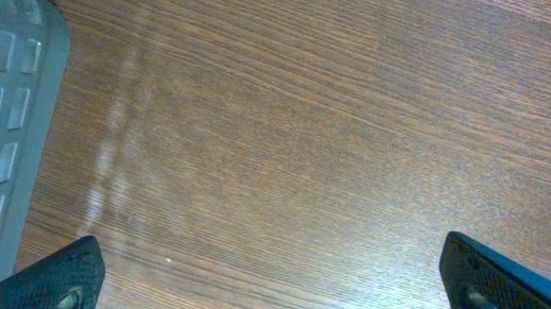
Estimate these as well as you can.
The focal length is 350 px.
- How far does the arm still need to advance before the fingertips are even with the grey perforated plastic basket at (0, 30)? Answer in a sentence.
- The forward offset of the grey perforated plastic basket at (0, 30) from the gripper's fingertips along the gripper's pointing direction is 11.7 centimeters.
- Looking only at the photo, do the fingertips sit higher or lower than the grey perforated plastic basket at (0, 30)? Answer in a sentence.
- The fingertips are lower in the photo.
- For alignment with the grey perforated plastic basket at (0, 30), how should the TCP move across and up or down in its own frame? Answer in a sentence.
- The alignment correction needed for the grey perforated plastic basket at (0, 30) in gripper coordinates is 14.5 centimeters left and 4.0 centimeters up.
